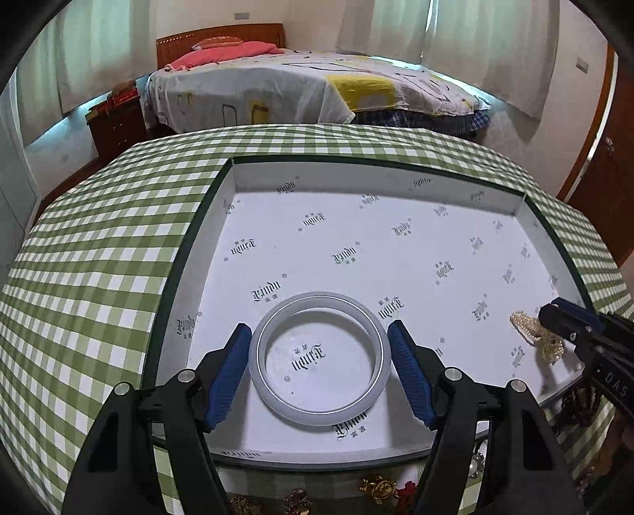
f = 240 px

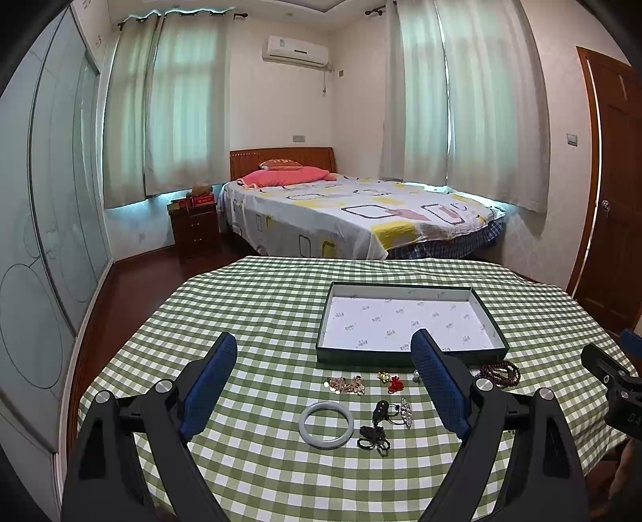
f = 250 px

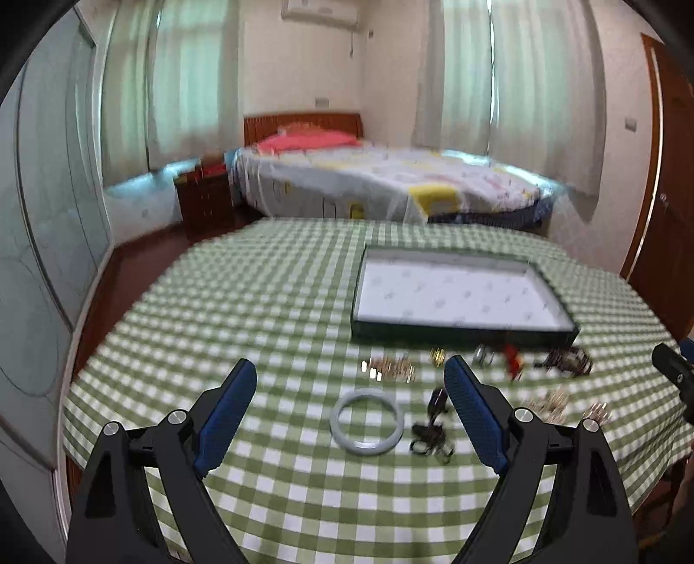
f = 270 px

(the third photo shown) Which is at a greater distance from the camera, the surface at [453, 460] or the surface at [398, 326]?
The surface at [398, 326].
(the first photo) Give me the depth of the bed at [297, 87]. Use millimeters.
Roughly 412 mm.
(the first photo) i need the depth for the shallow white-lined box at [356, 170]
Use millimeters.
I'd say 202 mm.
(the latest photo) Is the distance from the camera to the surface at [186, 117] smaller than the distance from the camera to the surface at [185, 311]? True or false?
false
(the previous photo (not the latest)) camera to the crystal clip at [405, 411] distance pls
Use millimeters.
275 mm from the camera.
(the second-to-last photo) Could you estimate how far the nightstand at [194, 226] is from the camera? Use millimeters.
It's roughly 2010 mm from the lens.
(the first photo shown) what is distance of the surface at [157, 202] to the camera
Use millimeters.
About 203 mm from the camera.
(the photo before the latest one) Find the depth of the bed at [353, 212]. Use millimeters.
1008 mm from the camera.
